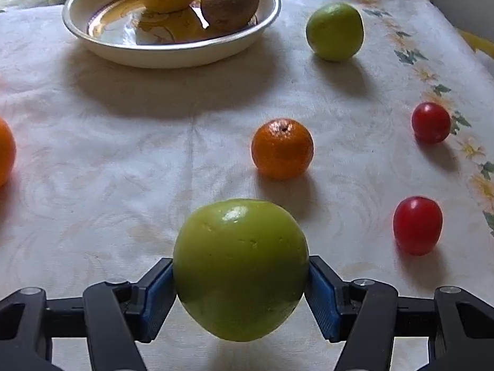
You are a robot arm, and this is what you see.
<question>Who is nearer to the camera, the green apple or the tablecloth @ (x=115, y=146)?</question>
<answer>green apple</answer>
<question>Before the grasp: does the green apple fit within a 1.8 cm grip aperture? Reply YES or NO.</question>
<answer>NO</answer>
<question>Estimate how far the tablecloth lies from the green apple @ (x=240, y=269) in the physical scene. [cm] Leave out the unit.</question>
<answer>15.5</answer>
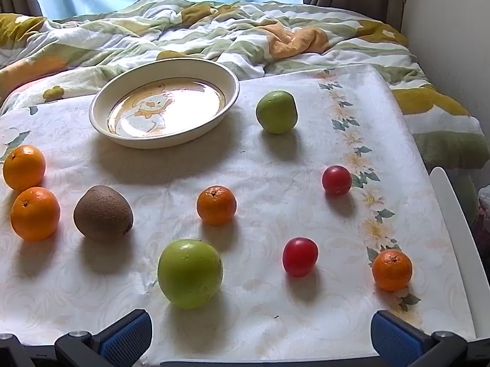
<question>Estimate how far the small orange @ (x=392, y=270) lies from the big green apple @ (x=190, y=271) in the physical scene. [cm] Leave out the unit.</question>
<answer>15.9</answer>
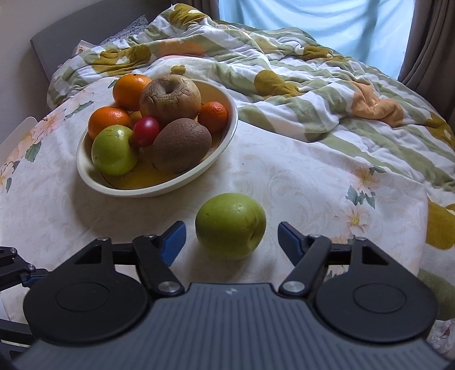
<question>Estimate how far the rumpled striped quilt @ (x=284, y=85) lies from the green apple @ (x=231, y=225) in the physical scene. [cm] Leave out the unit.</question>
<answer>54.9</answer>
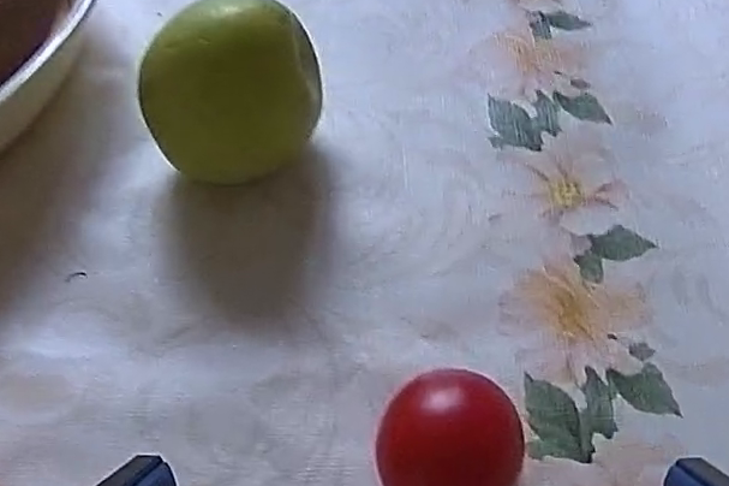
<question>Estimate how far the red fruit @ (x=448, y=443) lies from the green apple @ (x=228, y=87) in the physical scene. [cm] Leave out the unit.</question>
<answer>10.4</answer>
